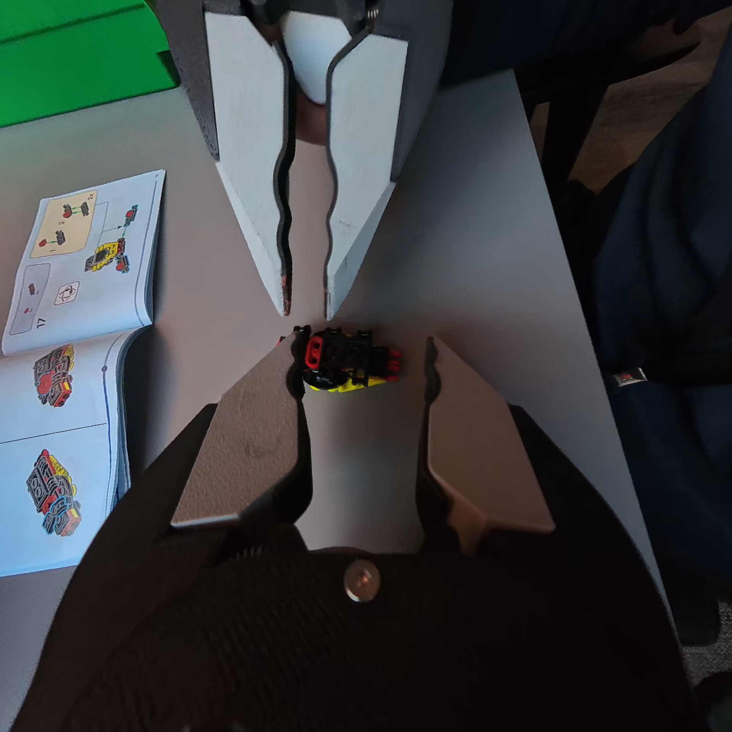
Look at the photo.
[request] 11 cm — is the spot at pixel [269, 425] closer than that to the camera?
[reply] Yes.
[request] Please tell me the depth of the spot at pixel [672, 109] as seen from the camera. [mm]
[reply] 1071 mm.
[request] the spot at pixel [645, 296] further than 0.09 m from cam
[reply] Yes.
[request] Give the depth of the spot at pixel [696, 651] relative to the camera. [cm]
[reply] 65.9 cm.
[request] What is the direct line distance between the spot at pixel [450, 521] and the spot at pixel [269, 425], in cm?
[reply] 5.1 cm.
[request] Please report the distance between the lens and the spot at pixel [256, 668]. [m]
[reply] 0.041 m.
